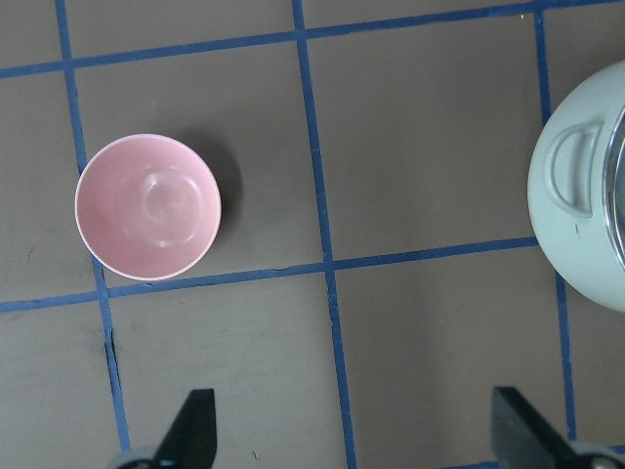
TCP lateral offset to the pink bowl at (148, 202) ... 18.2 centimetres left
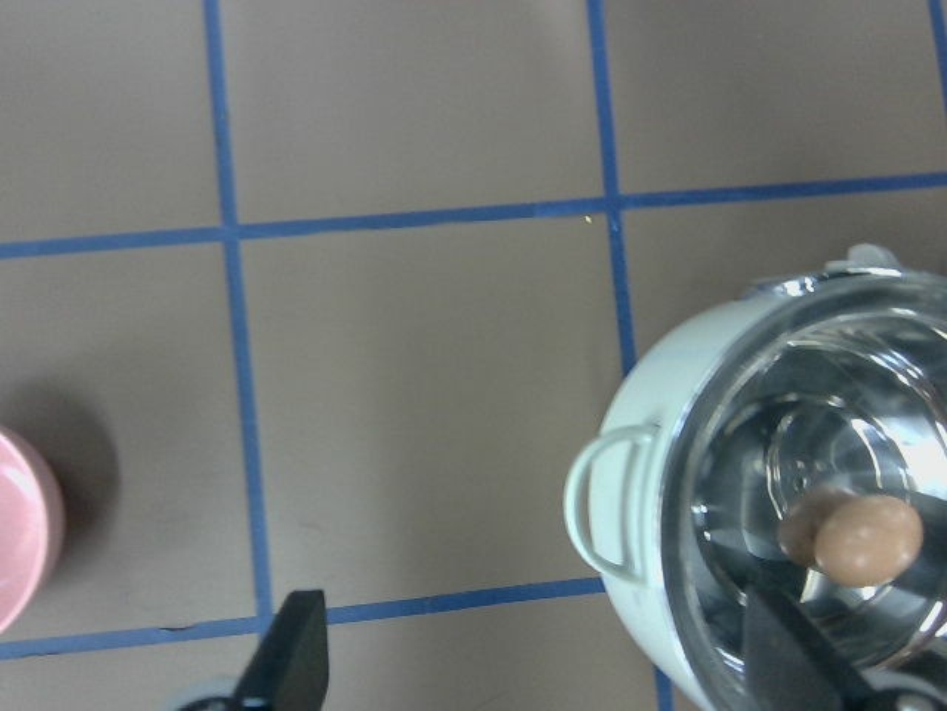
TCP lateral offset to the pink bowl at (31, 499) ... 27.4 centimetres left
